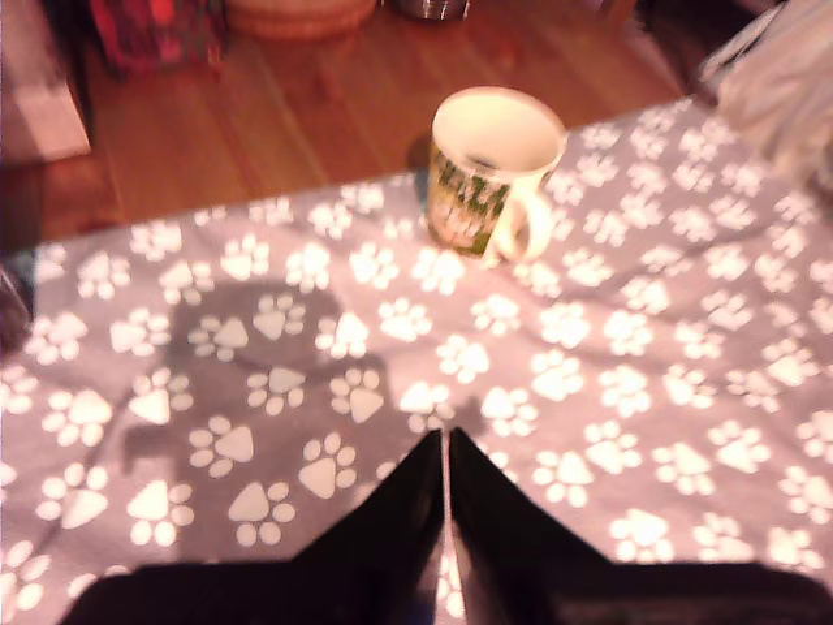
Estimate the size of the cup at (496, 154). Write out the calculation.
Physical span ≈ 10.8 cm
Edges: (485, 253), (504, 89)
Span in pixels = √((504 − 485)² + (253 − 89)²) = 165 px
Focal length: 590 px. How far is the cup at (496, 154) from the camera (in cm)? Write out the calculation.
Distance = focal length × physical span / span in pixels = 590 × 10.8 / 165 = 38.6 cm
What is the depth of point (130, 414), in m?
0.313
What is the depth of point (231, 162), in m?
0.434
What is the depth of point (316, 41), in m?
0.536
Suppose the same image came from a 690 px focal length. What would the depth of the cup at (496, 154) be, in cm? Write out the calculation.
Distance = focal length × physical span / span in pixels = 690 × 10.8 / 165 = 45.2 cm
